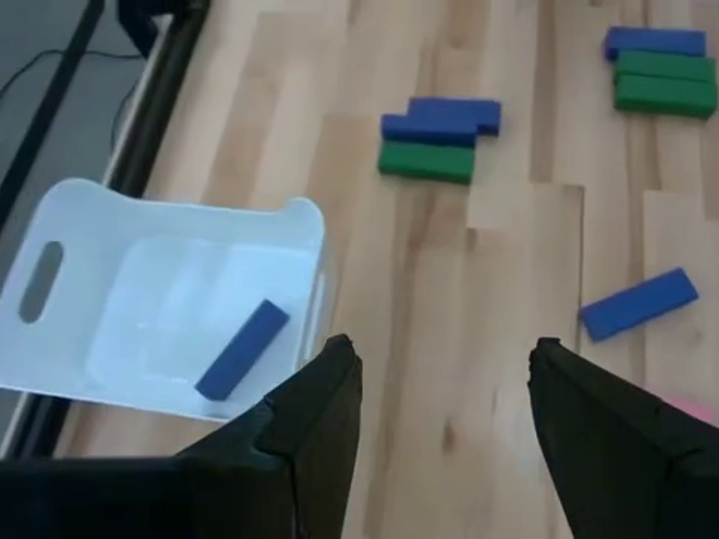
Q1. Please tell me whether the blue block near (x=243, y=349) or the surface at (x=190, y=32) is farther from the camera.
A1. the surface at (x=190, y=32)

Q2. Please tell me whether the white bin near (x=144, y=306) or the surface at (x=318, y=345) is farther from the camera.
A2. the white bin near (x=144, y=306)

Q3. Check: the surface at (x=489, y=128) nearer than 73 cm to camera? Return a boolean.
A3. true

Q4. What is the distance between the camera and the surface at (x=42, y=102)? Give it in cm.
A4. 169.0 cm

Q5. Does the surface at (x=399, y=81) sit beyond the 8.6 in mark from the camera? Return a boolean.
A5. true

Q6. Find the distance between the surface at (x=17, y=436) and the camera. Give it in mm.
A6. 355 mm

